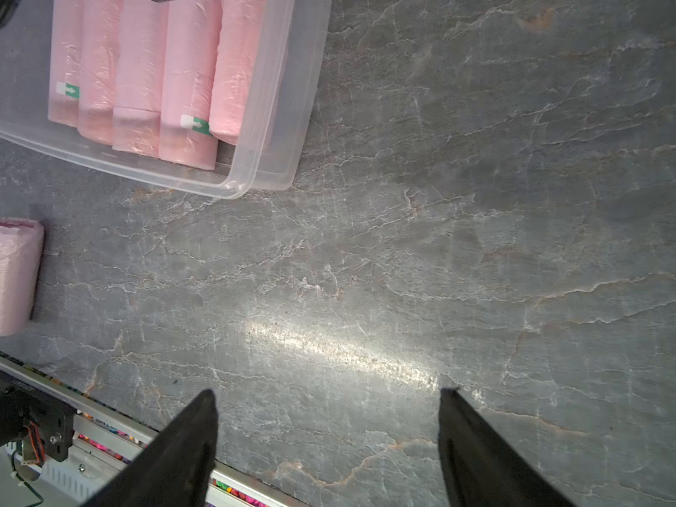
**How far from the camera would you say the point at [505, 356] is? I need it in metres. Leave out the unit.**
0.218

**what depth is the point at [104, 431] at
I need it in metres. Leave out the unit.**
0.341

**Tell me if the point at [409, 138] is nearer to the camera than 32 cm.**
Yep.

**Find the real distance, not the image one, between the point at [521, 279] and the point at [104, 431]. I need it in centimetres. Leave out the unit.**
47.9

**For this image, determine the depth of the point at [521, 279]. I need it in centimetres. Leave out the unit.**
21.1

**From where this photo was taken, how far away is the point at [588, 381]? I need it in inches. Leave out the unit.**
8.1

